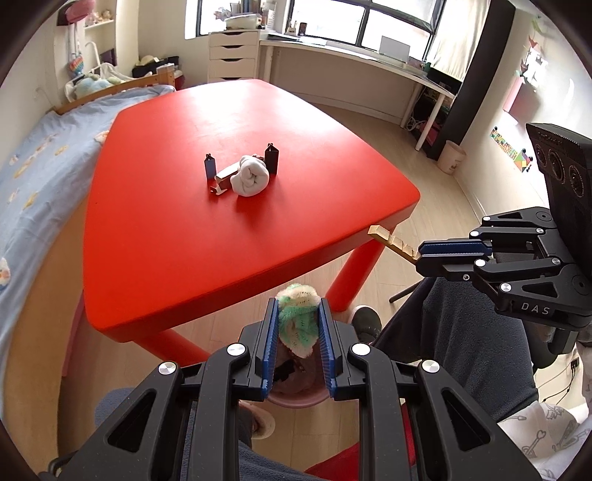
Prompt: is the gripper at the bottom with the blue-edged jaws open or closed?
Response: closed around a soft wad

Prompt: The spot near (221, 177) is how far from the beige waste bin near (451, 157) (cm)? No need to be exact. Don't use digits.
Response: one hundred seventy-eight centimetres

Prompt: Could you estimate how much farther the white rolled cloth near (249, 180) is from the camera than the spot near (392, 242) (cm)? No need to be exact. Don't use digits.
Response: eleven centimetres

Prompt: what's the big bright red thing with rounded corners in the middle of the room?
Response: it's a red table.

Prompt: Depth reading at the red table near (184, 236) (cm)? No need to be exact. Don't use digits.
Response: twenty-three centimetres

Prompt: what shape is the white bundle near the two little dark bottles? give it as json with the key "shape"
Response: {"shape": "round"}

